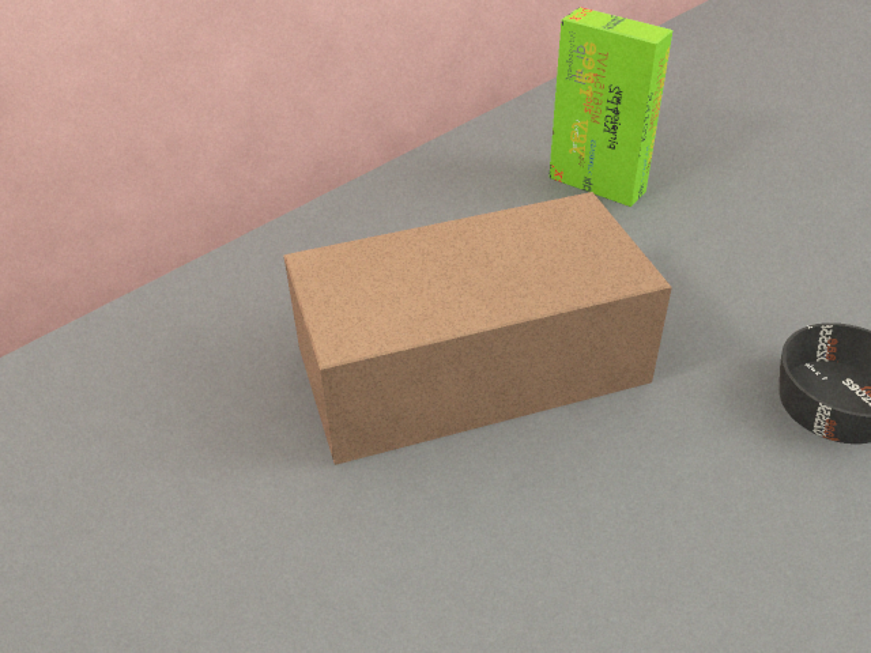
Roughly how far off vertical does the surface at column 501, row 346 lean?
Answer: 0°
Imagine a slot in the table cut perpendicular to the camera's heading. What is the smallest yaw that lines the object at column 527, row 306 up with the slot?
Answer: 18°
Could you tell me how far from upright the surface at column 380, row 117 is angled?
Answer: 0°
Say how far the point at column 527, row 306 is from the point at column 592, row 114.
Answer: 18cm
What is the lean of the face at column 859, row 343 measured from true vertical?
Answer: 10°
